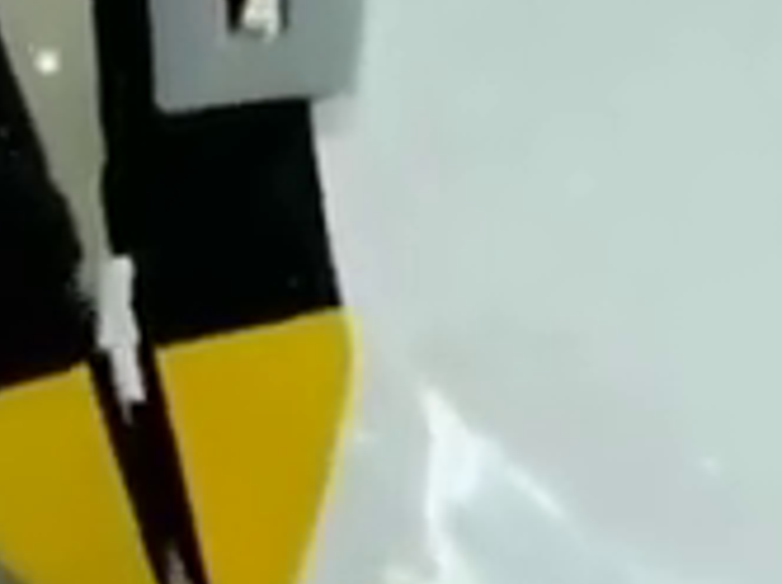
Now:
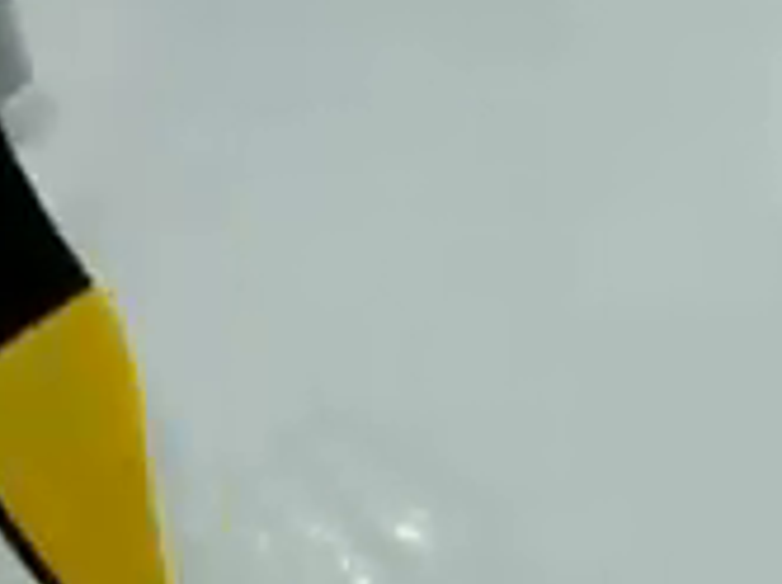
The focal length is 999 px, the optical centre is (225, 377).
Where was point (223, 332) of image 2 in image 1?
[537, 276]
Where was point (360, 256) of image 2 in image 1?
[680, 234]
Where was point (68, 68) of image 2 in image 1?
out of view
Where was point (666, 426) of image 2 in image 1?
out of view
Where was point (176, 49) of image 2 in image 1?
out of view
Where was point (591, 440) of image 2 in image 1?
out of view
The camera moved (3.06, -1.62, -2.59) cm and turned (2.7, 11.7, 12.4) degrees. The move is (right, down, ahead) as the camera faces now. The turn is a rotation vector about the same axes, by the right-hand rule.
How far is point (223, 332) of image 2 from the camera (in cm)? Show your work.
Same point in image 1: (537, 276)
Lens distortion: too large to triangulate
Depth ≈ 36.9 cm
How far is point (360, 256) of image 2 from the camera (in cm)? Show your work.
Same point in image 1: (680, 234)
Lens distortion: too large to triangulate
Depth ≈ 41.5 cm
